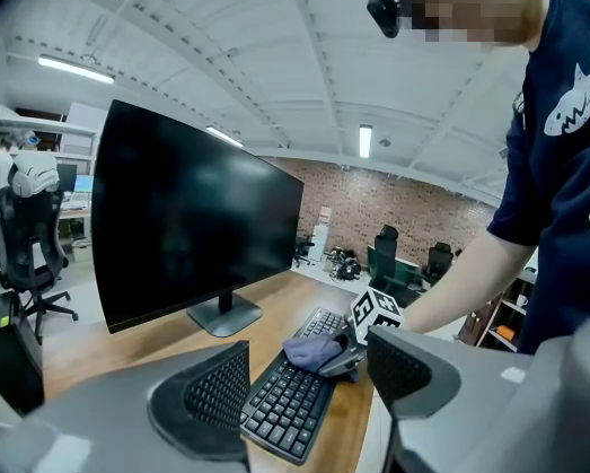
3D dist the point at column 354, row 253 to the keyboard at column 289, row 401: 419 centimetres
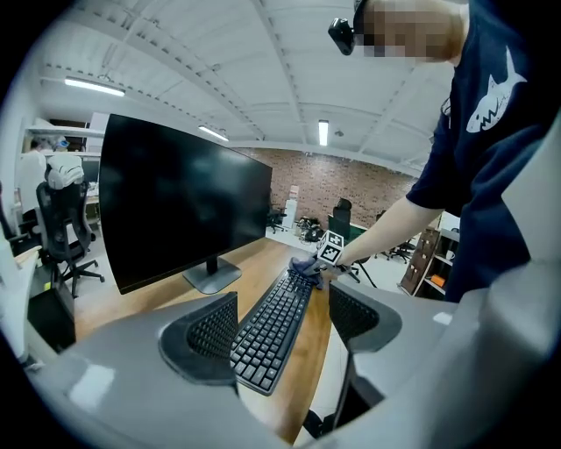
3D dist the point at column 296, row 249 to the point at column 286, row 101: 295 centimetres
